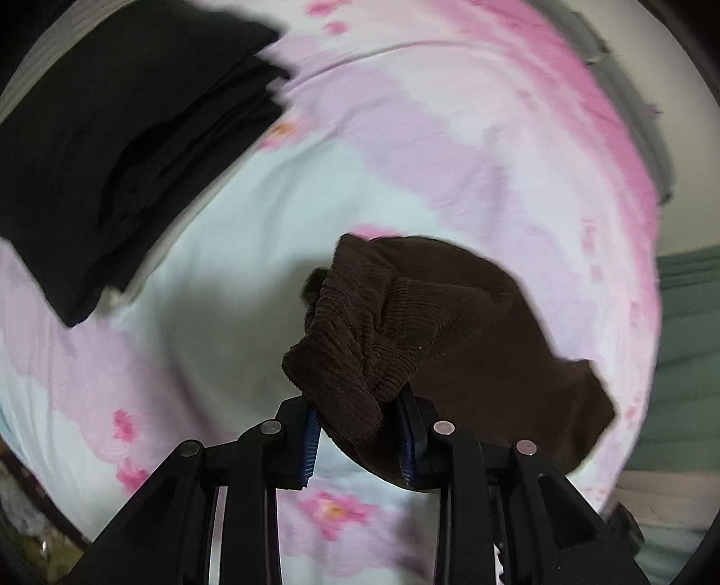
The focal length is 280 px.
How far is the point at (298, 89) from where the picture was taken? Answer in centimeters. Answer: around 23.1 centimeters
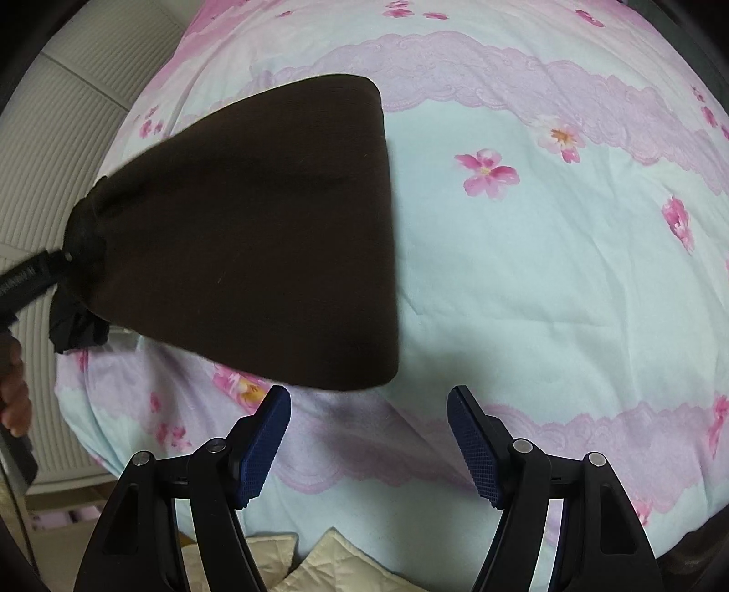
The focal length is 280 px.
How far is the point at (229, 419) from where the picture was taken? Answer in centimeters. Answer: around 24.7 centimeters
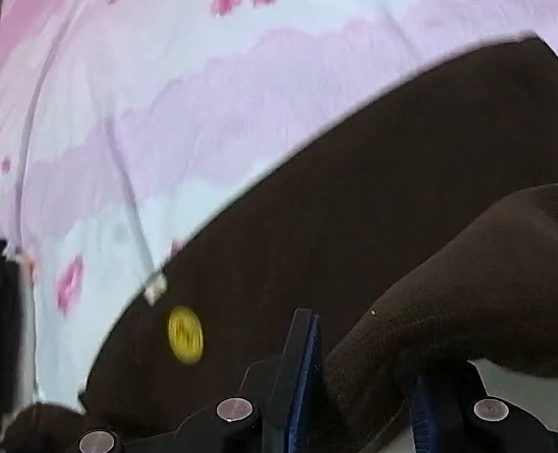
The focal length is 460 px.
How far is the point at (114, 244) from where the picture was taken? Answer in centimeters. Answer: around 48.5 centimeters
